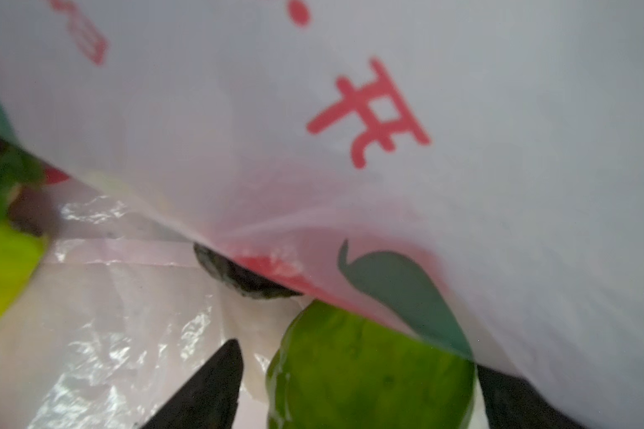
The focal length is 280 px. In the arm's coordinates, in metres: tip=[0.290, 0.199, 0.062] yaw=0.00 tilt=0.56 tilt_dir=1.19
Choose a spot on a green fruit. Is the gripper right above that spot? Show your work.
Green fruit: at (317, 388)
Where the gripper would land: (352, 346)
Gap right in the image ≈ -0.014 m
Gap up in the image ≈ 0.001 m
Image right, in the arm's axes = (cos(yaw), sin(yaw)) = (cos(0.00), sin(0.00)) = (1.000, 0.000)
Image up, in the arm's axes = (-sin(yaw), cos(yaw)) = (0.000, 1.000)
Move = gap right * image right + gap up * image up = -0.014 * (1.000, 0.000) + 0.001 * (0.000, 1.000) = (-0.014, 0.001) m
Goal = tip + move = (0.290, 0.199) + (-0.014, 0.001) = (0.276, 0.200) m
Distance to move = sqrt((-0.014)^2 + 0.001^2) = 0.014 m
Lined up (within 0.02 m)? 0.014 < 0.02, so yes
